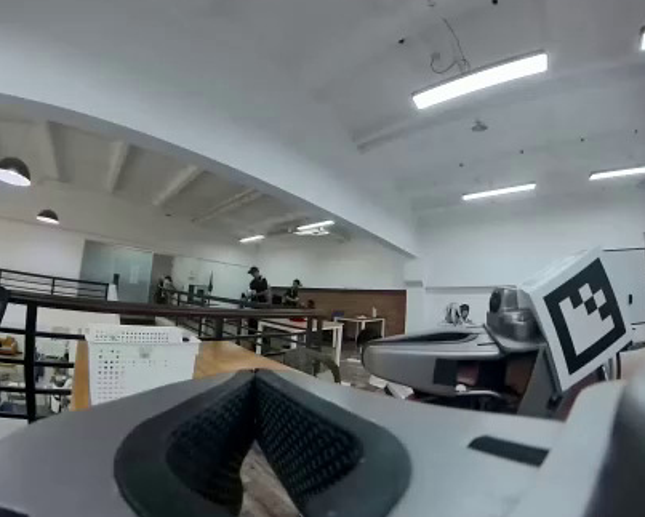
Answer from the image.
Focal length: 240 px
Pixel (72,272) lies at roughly 3989 mm from the camera.
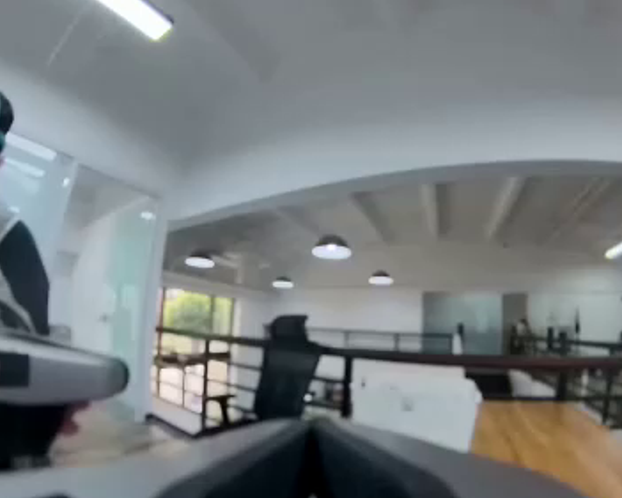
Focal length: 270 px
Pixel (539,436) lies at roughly 641 mm from the camera.
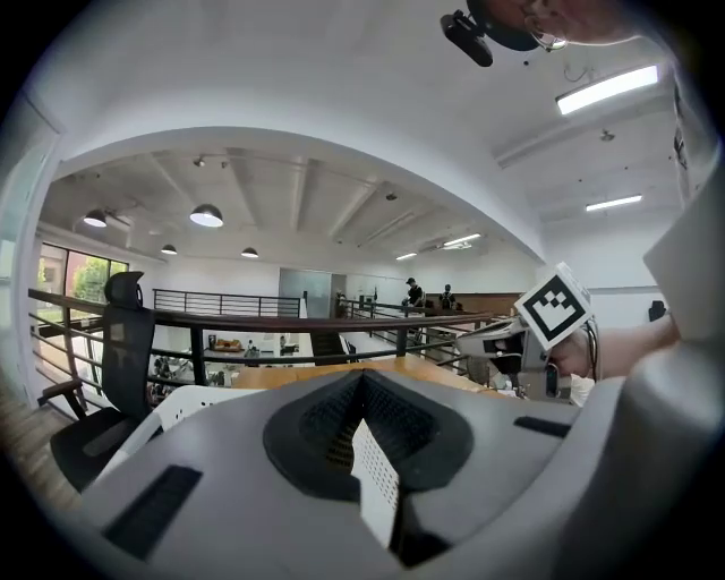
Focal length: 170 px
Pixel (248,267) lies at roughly 5485 mm from the camera.
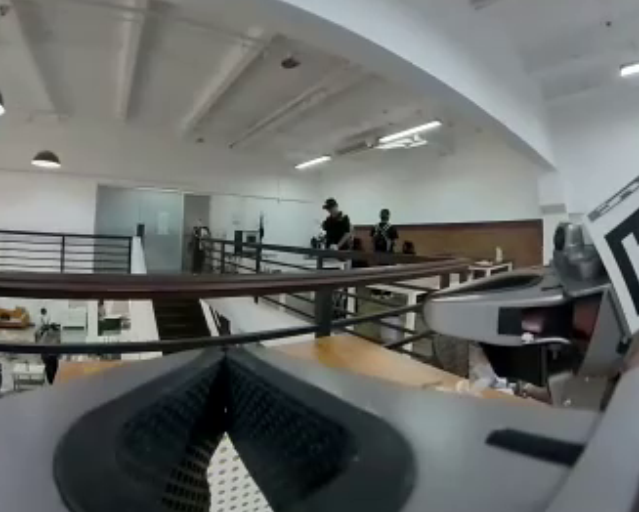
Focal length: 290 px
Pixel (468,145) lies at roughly 5142 mm from the camera.
